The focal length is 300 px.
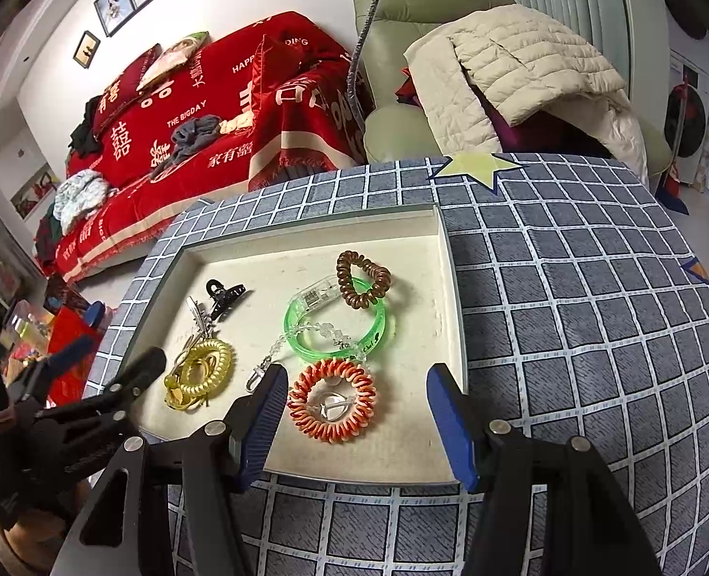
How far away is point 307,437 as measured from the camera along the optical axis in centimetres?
17.1

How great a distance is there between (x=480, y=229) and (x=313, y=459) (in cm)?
23.5

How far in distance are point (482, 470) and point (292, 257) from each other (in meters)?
0.258

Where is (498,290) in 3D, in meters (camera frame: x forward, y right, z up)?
(0.209, 0.111, -0.001)

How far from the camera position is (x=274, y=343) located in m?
0.226

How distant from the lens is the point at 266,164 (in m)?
0.831

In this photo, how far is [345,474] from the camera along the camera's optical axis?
0.496 feet

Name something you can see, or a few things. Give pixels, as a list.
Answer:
- orange coil tie [333, 400]
- green bangle [338, 324]

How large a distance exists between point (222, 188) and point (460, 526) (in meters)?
1.106

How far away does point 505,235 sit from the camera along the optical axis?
0.796 ft

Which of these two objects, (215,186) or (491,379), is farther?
(215,186)

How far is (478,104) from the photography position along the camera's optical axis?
0.445 metres

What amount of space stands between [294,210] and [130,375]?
271 millimetres

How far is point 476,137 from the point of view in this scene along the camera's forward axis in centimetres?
47.0

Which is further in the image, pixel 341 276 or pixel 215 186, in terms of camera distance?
pixel 215 186

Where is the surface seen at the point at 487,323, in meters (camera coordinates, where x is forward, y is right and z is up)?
(0.194, 0.095, -0.025)

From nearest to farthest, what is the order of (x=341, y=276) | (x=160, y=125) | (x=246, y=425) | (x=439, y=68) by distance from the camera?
(x=246, y=425)
(x=341, y=276)
(x=439, y=68)
(x=160, y=125)

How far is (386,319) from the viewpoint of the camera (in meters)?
0.215
